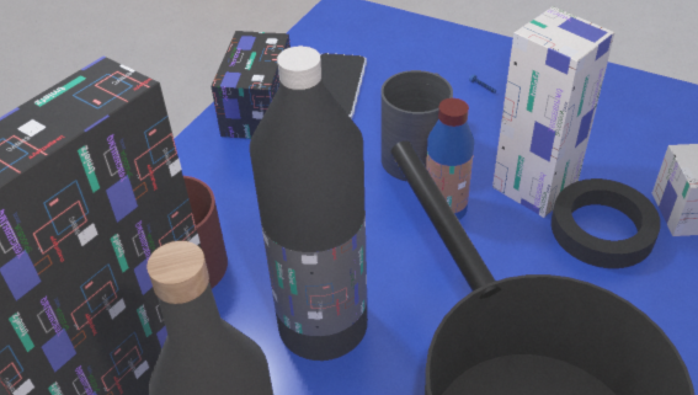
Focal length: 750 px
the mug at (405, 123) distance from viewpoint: 82.4 centimeters.
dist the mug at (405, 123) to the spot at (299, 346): 27.1 centimeters.
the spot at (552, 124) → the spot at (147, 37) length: 215.1 centimeters.
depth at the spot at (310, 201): 56.5 centimeters.
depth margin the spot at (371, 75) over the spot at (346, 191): 46.2 centimeters.
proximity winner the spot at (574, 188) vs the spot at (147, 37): The spot at (574, 188).
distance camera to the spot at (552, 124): 75.1 centimeters.
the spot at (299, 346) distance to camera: 70.7 centimeters.
